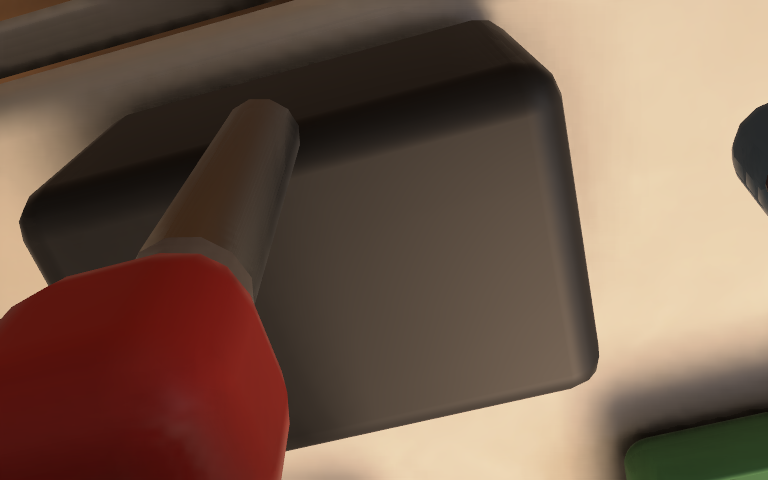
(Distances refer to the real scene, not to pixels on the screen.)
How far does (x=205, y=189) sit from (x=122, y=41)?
0.196 meters

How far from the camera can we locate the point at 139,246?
0.506ft

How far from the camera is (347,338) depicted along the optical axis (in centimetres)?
16.7

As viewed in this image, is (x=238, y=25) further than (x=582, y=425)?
No

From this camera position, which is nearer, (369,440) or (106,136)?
(106,136)

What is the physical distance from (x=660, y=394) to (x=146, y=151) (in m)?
0.224

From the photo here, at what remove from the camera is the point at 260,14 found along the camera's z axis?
22.7cm

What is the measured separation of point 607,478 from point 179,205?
266mm

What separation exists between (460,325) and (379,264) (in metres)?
0.026

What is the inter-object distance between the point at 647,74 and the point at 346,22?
0.099 m

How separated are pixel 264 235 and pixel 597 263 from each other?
7.20 inches

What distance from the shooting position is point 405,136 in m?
0.145

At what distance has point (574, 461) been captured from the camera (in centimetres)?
29.4

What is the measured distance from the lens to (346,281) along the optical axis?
160 mm

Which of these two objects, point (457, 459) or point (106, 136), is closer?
point (106, 136)

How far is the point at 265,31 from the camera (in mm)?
216

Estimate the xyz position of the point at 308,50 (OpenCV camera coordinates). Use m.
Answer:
(-0.024, -0.060, 0.215)

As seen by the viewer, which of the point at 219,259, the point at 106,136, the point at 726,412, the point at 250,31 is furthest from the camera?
the point at 726,412

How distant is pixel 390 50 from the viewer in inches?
7.60

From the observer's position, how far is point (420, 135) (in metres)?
0.145

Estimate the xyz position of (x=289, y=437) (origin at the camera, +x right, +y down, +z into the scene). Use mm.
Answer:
(-25, 53, 180)

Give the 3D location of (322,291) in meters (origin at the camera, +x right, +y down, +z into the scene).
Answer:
(-0.015, 0.012, 0.161)

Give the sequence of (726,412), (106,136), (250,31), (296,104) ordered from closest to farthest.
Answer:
(296,104) → (106,136) → (250,31) → (726,412)
